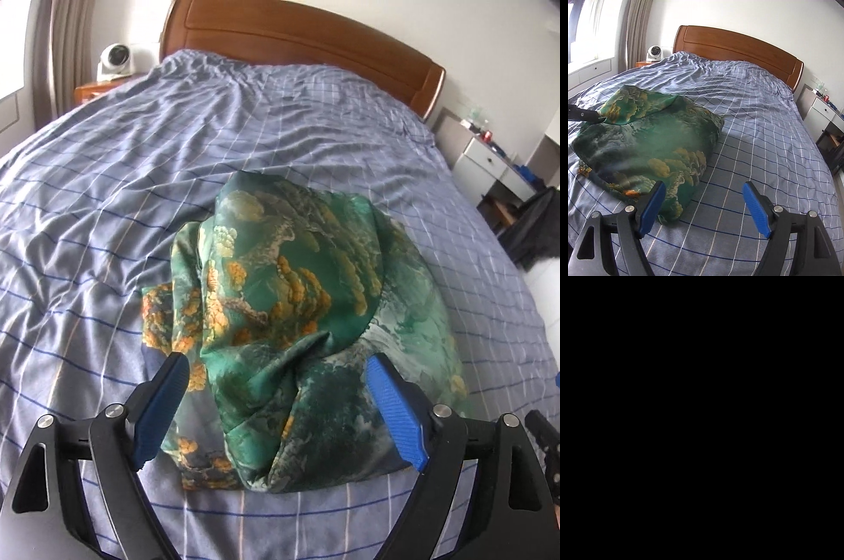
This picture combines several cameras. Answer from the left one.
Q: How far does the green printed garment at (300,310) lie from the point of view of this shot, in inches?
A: Around 6.1 inches
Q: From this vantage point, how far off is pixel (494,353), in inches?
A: Around 13.7 inches
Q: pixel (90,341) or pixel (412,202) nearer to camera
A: Pixel (90,341)
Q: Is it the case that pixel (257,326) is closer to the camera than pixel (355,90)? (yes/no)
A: Yes
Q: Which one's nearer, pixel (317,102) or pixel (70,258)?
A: Pixel (70,258)
